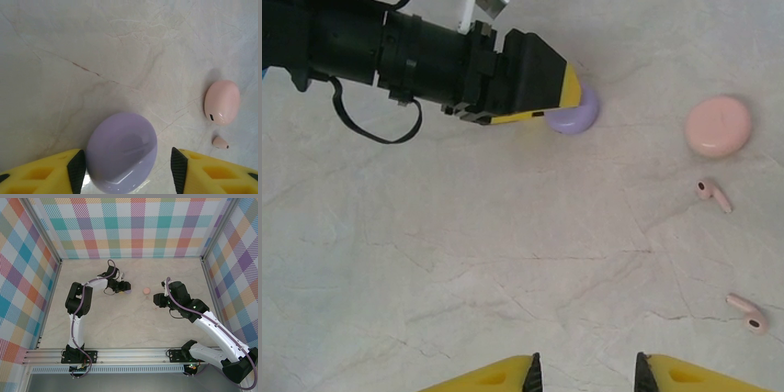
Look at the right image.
From where the picture was taken, the pink case at column 719, row 126 is about 32 cm away.
In the left-right direction, the pink case at column 719, row 126 is displaced from the claw by 10 cm to the right.
